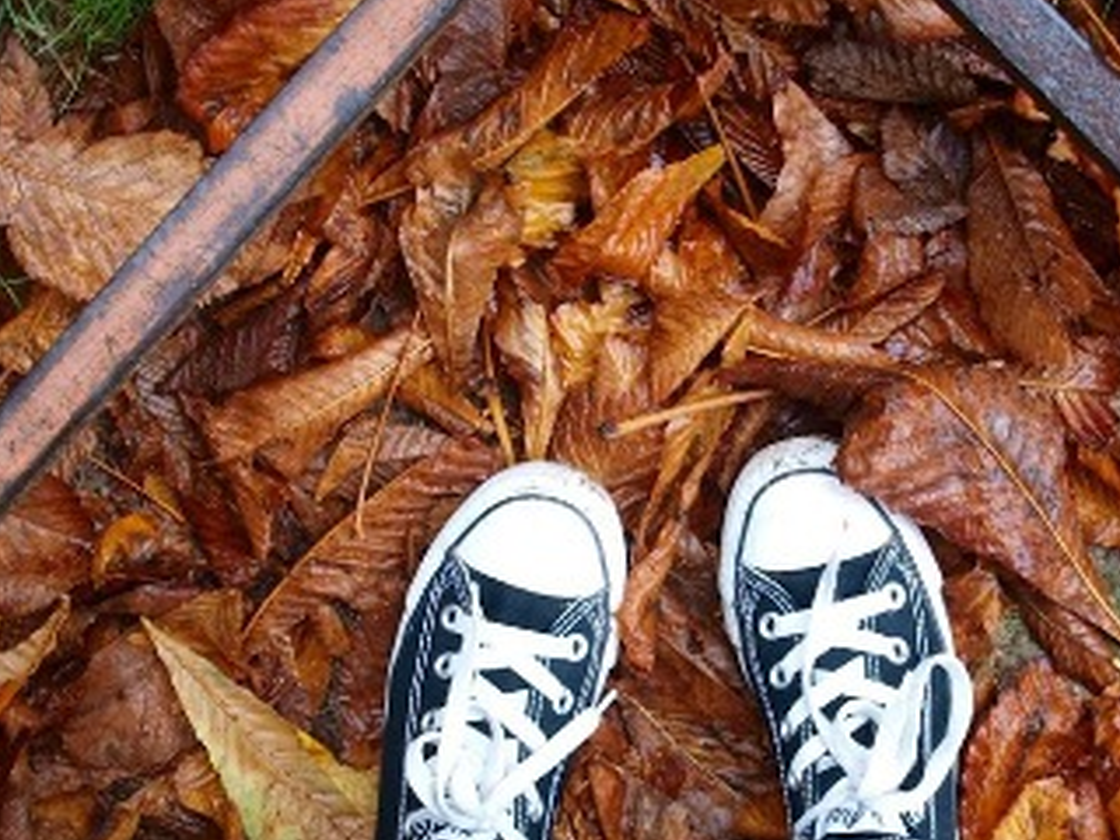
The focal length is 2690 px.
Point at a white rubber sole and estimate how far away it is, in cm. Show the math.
Position in the image: (782, 470)
Opposite edges: (729, 498), (943, 572)
Size in the image = sqrt((943 - 729)^2 + (572 - 498)^2) = 226 px
True size ≈ 9.8 cm
Distance = focal length * true size / size in the image = 2690 * 9.8 / 226 = 116.6 cm
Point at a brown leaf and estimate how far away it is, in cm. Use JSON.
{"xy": [981, 481], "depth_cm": 115.4}
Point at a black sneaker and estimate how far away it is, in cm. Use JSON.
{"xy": [498, 680], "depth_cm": 117.2}
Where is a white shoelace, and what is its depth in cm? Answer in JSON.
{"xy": [495, 733], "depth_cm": 116.2}
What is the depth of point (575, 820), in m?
1.185
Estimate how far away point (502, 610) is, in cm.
116.2
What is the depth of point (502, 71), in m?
1.121
